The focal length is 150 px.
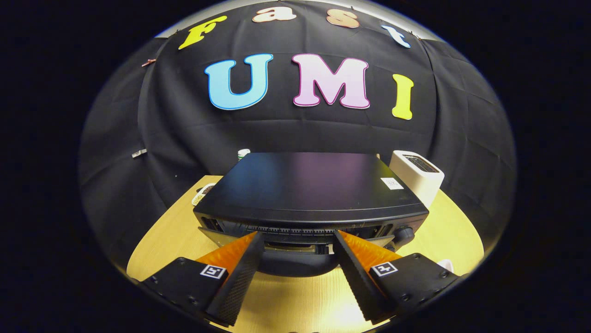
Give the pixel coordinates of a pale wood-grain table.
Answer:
(157,240)

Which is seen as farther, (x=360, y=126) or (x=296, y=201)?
(x=360, y=126)

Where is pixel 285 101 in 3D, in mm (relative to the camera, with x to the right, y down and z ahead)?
(-61, -355, 597)

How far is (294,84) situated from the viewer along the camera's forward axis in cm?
55.9

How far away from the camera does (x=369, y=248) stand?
97 millimetres

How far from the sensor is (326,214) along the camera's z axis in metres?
0.160

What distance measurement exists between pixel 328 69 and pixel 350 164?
0.570 m

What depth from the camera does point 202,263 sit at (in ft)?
0.211

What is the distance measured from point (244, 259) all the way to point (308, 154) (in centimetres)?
27.4

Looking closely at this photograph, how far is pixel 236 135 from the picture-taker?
65.3 cm

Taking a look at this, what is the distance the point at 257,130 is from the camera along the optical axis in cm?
64.9

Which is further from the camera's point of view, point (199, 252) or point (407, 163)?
point (407, 163)

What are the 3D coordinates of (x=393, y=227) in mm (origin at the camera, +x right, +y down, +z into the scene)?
(123, 82, 157)

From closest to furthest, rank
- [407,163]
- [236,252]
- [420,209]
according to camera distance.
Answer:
[236,252] → [420,209] → [407,163]

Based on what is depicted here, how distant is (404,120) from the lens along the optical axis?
0.646 metres

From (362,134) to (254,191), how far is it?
658mm

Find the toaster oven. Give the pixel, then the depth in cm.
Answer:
[310, 194], 19.5 cm

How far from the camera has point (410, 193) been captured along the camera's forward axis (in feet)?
0.611

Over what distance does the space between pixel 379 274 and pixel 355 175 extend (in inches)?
7.93
